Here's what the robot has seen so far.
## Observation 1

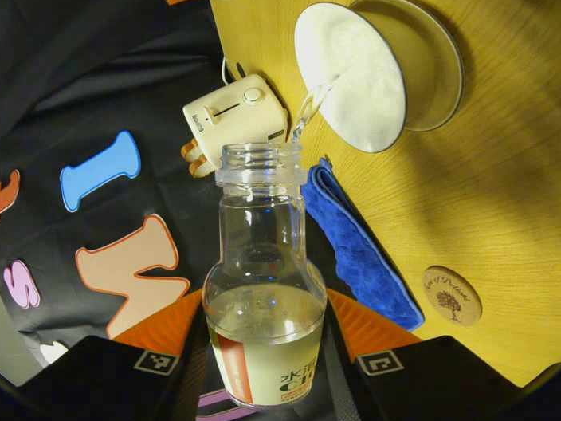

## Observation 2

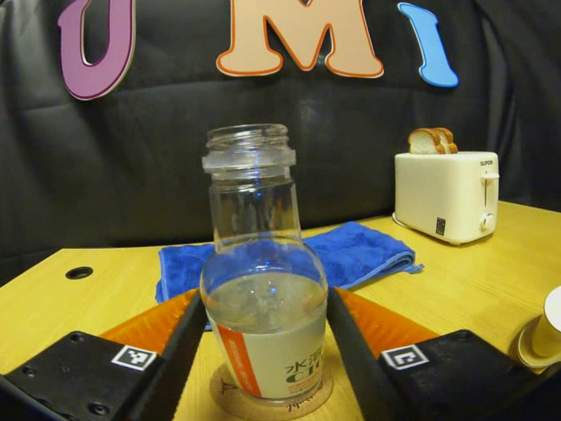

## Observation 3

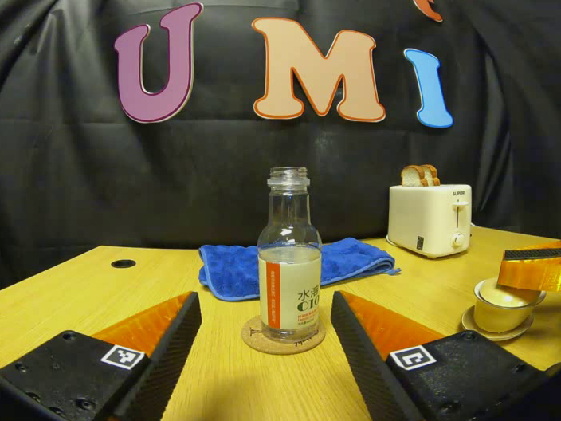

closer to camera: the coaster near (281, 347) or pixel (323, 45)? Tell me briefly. the coaster near (281, 347)
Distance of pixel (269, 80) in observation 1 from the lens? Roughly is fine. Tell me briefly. Looks like 33 cm.
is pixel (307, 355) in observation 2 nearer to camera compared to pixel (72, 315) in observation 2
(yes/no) Yes.
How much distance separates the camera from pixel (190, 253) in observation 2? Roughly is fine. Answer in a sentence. Its depth is about 26 cm.
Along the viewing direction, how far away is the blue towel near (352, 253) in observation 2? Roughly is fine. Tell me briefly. Looks like 26 cm.
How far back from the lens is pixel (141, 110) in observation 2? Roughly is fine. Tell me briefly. Depth: 29 cm.
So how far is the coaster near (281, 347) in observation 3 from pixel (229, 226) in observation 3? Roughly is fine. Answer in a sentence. My estimate is 32 cm.
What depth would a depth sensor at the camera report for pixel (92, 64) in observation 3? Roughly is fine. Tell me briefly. 33 cm from the camera.
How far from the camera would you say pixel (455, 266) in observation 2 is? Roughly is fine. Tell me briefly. Close to 23 cm.
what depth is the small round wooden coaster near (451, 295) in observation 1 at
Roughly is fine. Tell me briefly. Depth: 19 cm.
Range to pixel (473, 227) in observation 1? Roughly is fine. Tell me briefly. Roughly 14 cm from the viewpoint.
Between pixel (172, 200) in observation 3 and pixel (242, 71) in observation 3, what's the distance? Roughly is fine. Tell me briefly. Close to 30 cm.
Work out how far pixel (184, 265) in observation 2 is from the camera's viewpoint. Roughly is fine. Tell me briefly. About 24 cm from the camera.
